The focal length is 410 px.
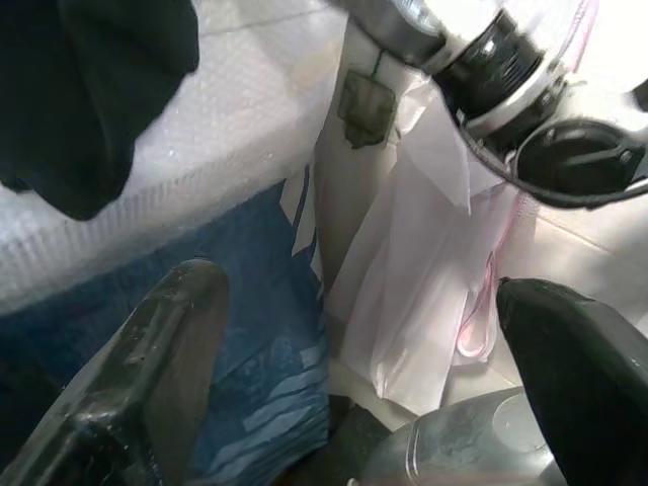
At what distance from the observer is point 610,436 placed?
6.4cm

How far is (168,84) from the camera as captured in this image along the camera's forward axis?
0.246m

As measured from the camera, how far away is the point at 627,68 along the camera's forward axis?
1.194ft

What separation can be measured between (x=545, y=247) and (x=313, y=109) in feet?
1.026

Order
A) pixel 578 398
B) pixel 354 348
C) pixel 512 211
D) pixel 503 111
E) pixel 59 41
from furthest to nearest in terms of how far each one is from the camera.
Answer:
pixel 354 348 → pixel 512 211 → pixel 503 111 → pixel 59 41 → pixel 578 398

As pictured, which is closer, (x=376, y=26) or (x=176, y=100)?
(x=376, y=26)

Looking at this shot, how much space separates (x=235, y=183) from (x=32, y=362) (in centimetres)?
22.0

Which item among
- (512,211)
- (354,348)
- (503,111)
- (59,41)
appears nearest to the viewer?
(59,41)

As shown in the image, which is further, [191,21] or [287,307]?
[287,307]

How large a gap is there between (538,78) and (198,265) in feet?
0.731

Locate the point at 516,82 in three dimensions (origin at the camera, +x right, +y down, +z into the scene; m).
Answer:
(0.106, -0.091, 0.227)

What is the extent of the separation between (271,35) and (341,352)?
58.6cm

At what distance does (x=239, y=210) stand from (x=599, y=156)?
31.0 cm

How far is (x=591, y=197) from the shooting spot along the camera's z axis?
8.97 inches

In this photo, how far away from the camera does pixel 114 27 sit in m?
0.196

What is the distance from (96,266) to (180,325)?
0.285 metres

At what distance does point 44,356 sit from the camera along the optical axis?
325 millimetres

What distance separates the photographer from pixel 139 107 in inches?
9.31

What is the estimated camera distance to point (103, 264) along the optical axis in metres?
0.314

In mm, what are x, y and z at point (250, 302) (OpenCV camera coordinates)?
(-90, 68, 483)

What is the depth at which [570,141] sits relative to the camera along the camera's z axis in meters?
0.226

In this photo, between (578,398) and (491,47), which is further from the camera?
(491,47)

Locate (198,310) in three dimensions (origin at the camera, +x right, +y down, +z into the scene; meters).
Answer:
(-0.023, 0.012, 0.075)
